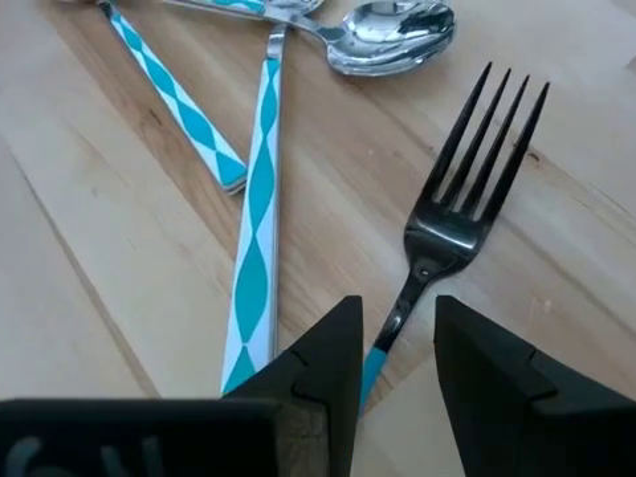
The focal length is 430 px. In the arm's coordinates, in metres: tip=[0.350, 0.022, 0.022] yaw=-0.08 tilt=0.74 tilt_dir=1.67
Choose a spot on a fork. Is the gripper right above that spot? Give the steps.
Fork: pixel (443, 240)
Going straight down, the gripper lands at: (407, 327)
Error right in the picture: about 0.012 m
Error up in the picture: about 0.027 m
Picture right, in the arm's axes = (cos(yaw), sin(yaw)) = (cos(-0.08), sin(-0.08)) = (0.997, -0.080)
Picture up, in the arm's axes = (-sin(yaw), cos(yaw)) = (0.080, 0.997)
Move = error right * picture right + error up * picture up = 0.012 * (0.997, -0.080) + 0.027 * (0.080, 0.997) = (0.014, 0.026) m
Goal = tip + move = (0.350, 0.022) + (0.014, 0.026) = (0.364, 0.048) m
Distance to move = sqrt(0.014^2 + 0.026^2) = 0.030 m
Lined up (within 0.02 m)? 0.030 >= 0.02, so no
